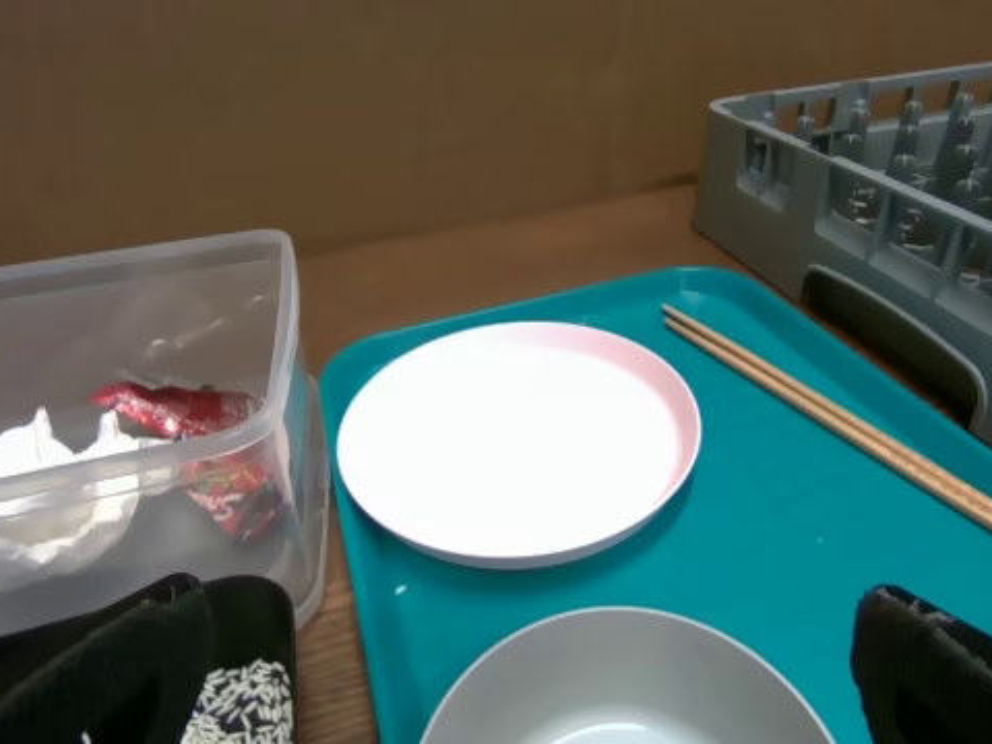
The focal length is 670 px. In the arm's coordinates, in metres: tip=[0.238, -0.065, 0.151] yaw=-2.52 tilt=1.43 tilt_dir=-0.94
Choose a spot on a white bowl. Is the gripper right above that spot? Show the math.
White bowl: pixel (612, 674)
Going straight down, the gripper lands: below the picture
Offset right in the picture ≈ 0.023 m
Offset up in the picture ≈ 0.071 m
Picture right, in the arm's axes = (cos(yaw), sin(yaw)) = (cos(-2.52), sin(-2.52)) = (-0.813, -0.582)
Picture up, in the arm's axes = (-sin(yaw), cos(yaw)) = (0.582, -0.813)
Move = offset right * picture right + offset up * picture up = 0.023 * (-0.813, -0.582) + 0.071 * (0.582, -0.813) = (0.023, -0.071) m
New position = tip + move = (0.238, -0.065) + (0.023, -0.071) = (0.261, -0.136) m
Distance to move = sqrt(0.023^2 + (-0.071)^2) = 0.075 m
Lined up (within 0.02 m)? 0.075 >= 0.02, so no
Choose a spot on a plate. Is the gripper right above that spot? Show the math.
Plate: pixel (517, 451)
Going straight down, the gripper lands: below the picture
Offset right in the picture ≈ -0.014 m
Offset up in the picture ≈ 0.211 m
Picture right, in the arm's axes = (cos(yaw), sin(yaw)) = (cos(-2.52), sin(-2.52)) = (-0.813, -0.582)
Picture up, in the arm's axes = (-sin(yaw), cos(yaw)) = (0.582, -0.813)
Move = offset right * picture right + offset up * picture up = -0.014 * (-0.813, -0.582) + 0.211 * (0.582, -0.813) = (0.134, -0.163) m
New position = tip + move = (0.238, -0.065) + (0.134, -0.163) = (0.372, -0.228) m
Distance to move = sqrt(0.134^2 + (-0.163)^2) = 0.211 m
Lined up (within 0.02 m)? 0.211 >= 0.02, so no
